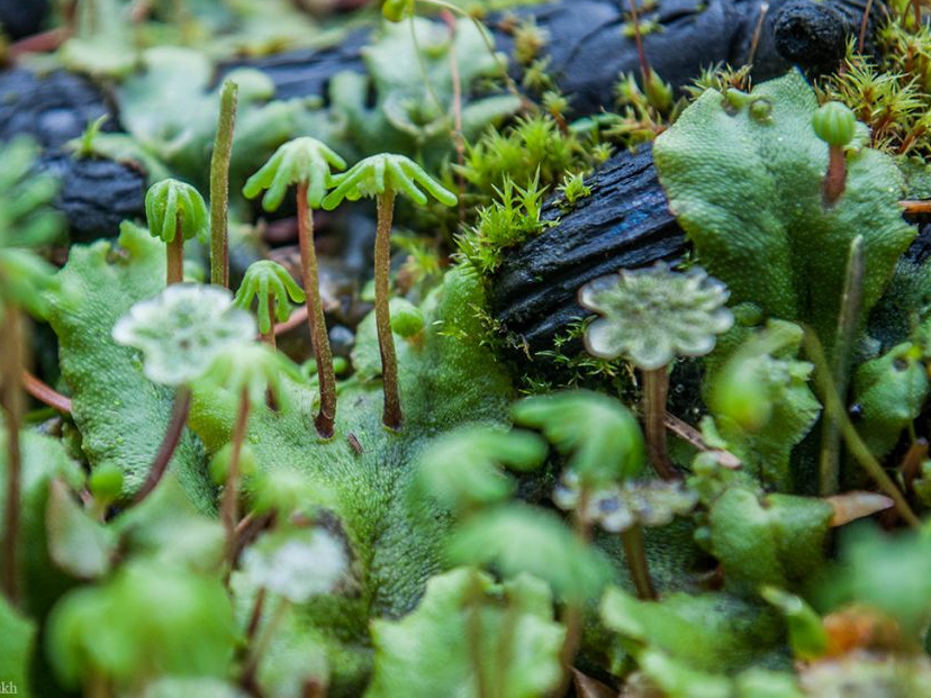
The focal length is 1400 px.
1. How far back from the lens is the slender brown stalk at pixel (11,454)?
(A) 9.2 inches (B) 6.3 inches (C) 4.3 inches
(C) 4.3 inches
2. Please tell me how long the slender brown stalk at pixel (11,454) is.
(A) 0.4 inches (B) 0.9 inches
(B) 0.9 inches
